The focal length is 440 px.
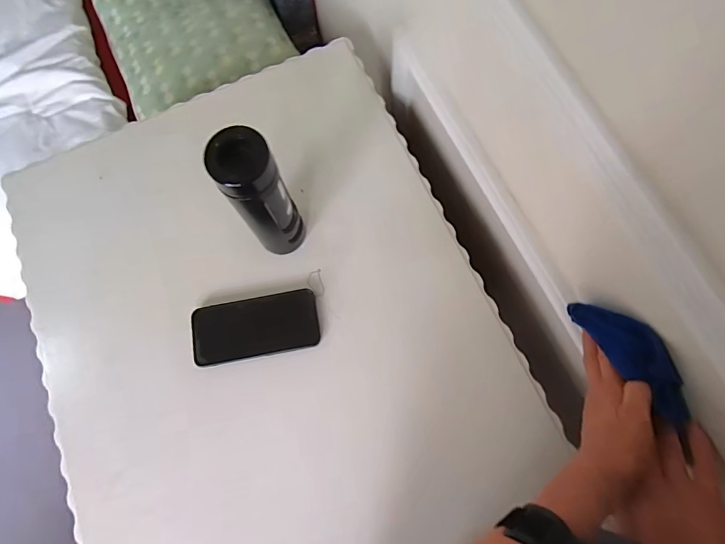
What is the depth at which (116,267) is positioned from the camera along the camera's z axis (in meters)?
0.658

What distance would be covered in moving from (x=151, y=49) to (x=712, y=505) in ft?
3.911

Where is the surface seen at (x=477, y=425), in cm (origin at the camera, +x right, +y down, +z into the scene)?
(15.2, 20.2, 58.2)

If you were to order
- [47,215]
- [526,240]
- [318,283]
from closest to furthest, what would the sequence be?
[526,240] → [318,283] → [47,215]

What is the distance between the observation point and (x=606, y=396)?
0.416 m

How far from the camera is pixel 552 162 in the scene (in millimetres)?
500

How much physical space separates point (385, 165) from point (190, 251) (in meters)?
0.323

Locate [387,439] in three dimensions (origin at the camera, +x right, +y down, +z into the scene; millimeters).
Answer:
(33, 223, 588)

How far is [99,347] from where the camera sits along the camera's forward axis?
2.000 ft

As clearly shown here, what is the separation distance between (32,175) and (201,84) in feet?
1.365

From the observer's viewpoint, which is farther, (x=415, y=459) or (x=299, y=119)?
(x=299, y=119)

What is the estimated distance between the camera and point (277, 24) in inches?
39.46

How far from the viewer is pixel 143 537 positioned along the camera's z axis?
20.27 inches

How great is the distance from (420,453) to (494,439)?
3.83 inches

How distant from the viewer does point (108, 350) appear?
604 mm

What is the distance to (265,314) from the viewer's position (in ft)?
1.942

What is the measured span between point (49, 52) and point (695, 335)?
1.325 meters

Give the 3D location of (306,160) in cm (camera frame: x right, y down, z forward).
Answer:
(-8.5, -17.0, 67.2)

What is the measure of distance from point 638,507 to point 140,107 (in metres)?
1.109

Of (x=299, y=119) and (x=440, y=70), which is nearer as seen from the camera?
(x=440, y=70)

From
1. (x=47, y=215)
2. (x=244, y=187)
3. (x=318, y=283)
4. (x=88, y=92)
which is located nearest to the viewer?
(x=244, y=187)

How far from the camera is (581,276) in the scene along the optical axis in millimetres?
491

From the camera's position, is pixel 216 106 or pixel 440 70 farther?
pixel 216 106
